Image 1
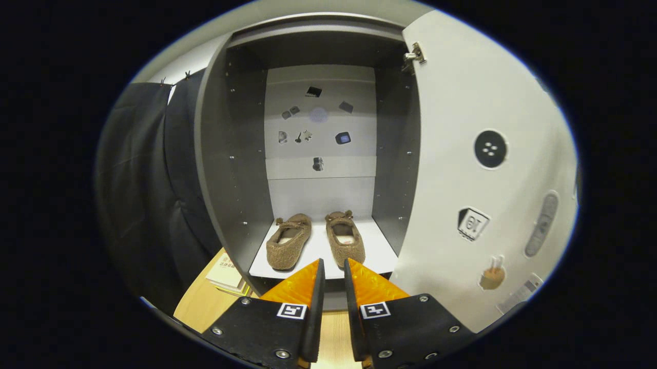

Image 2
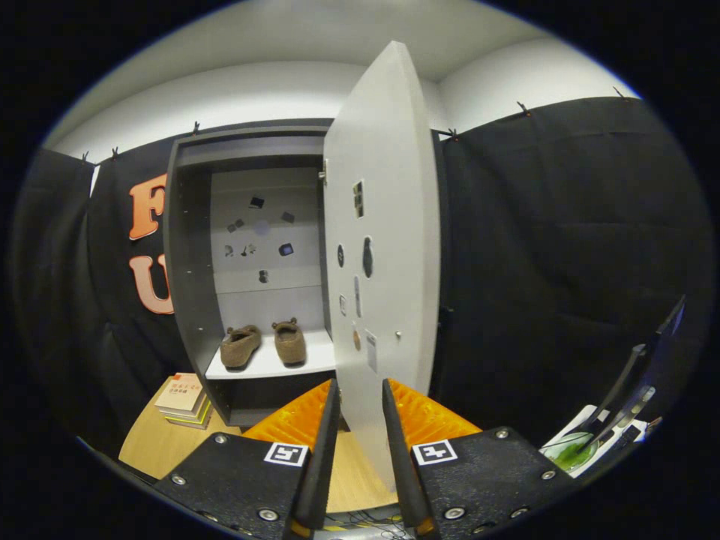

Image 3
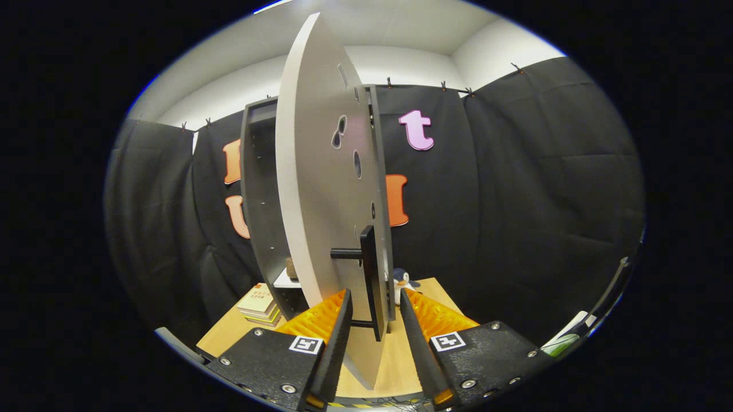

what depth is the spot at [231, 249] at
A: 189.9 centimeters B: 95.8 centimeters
B
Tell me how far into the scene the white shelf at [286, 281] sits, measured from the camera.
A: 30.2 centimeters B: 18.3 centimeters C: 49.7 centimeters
C
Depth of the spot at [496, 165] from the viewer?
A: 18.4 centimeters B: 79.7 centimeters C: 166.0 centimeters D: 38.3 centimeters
B
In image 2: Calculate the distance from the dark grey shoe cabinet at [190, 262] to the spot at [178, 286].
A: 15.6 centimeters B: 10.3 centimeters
B
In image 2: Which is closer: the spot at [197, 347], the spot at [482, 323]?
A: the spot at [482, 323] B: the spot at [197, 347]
B
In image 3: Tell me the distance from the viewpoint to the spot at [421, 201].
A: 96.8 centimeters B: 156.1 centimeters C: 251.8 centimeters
A
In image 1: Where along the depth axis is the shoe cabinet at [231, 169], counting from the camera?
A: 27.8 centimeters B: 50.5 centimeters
A
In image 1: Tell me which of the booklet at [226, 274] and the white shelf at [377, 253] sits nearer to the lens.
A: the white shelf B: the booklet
A
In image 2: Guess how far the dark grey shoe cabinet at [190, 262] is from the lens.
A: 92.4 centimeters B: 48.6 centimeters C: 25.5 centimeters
B
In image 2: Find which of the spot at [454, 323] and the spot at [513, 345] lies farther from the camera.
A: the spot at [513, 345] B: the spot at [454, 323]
B
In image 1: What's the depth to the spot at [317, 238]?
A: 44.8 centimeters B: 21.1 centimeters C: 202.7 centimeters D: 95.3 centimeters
A
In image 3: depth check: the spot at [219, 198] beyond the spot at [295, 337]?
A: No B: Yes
B
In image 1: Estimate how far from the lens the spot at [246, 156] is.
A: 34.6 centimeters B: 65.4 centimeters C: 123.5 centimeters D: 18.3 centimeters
A
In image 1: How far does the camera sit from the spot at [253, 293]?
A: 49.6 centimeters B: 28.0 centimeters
A
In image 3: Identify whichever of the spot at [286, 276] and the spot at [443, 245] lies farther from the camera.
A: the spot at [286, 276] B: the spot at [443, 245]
B
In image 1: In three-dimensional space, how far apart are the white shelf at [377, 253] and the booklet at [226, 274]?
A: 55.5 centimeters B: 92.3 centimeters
A
